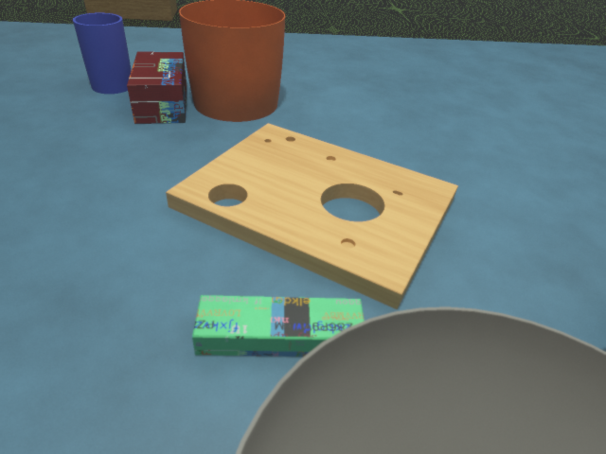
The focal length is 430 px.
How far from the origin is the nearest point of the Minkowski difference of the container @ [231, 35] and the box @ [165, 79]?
0.004m
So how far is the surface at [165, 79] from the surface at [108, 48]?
0.084m
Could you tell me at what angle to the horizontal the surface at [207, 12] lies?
89 deg
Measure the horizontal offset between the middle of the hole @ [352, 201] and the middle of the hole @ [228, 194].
0.091m
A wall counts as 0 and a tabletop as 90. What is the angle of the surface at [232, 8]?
0 deg
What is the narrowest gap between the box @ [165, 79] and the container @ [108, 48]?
0.010m
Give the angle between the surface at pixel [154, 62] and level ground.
0 deg
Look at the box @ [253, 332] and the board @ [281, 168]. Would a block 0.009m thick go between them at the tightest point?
Yes
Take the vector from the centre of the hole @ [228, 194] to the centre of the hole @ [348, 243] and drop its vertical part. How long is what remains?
0.096m
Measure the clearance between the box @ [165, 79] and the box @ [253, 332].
0.239m
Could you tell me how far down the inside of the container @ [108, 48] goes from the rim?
0.065m
